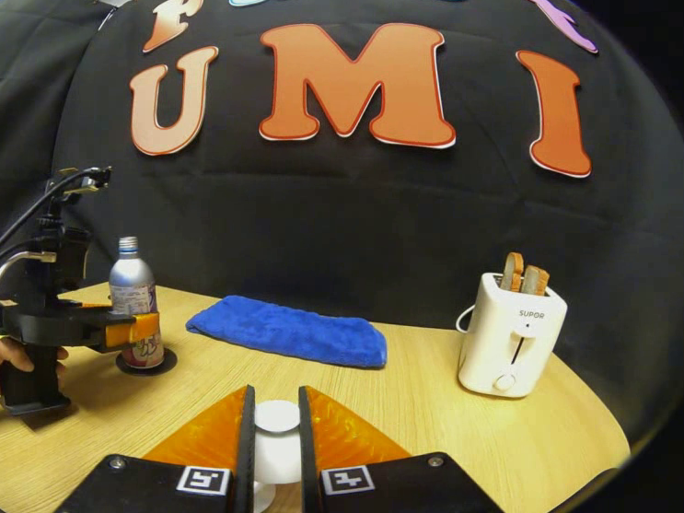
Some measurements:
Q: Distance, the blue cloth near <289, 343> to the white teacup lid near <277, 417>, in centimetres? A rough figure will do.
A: distance from the blue cloth near <289, 343> to the white teacup lid near <277, 417> is roughly 36 centimetres
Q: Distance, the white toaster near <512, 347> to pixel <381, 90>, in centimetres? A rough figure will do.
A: distance from the white toaster near <512, 347> to pixel <381, 90> is roughly 51 centimetres
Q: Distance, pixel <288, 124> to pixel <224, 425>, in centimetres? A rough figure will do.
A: distance from pixel <288, 124> to pixel <224, 425> is roughly 56 centimetres
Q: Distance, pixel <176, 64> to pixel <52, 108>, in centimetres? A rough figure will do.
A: distance from pixel <176, 64> to pixel <52, 108> is roughly 62 centimetres
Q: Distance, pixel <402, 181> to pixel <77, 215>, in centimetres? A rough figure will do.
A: distance from pixel <402, 181> to pixel <77, 215> is roughly 98 centimetres
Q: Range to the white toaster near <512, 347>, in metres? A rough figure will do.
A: From the viewpoint of this photo, the white toaster near <512, 347> is 0.31 metres away.
